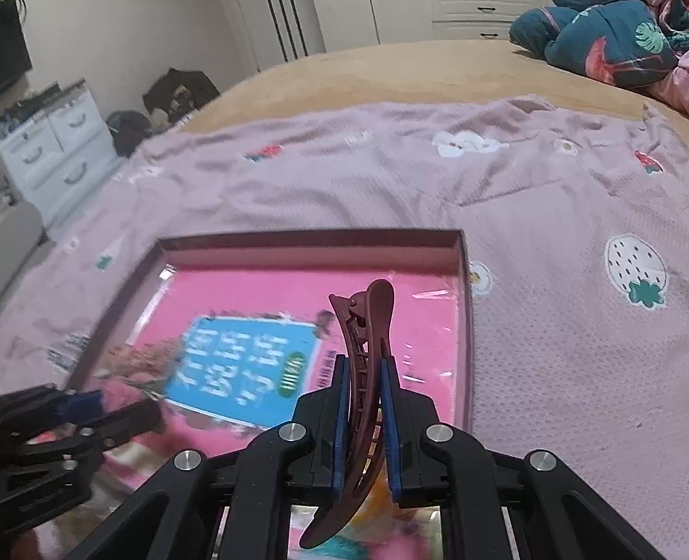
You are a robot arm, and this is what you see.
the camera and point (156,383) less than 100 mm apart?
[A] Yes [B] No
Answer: B
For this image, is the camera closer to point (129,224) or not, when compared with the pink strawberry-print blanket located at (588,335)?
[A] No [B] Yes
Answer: A
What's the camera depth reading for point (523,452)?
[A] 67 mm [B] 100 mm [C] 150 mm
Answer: C
